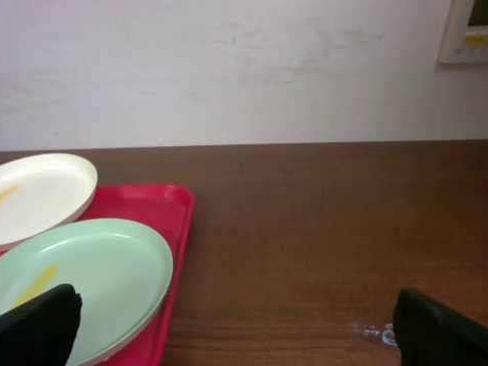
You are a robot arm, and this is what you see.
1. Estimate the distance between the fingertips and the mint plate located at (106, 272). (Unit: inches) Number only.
11
